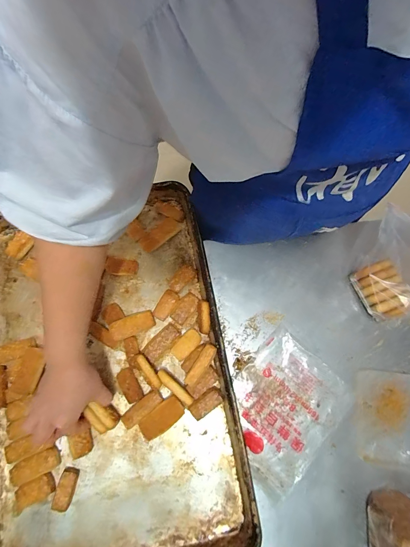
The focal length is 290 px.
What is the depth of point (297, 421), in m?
0.475
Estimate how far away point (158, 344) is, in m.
0.488
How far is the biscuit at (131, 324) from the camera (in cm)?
49.2
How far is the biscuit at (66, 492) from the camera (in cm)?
44.0
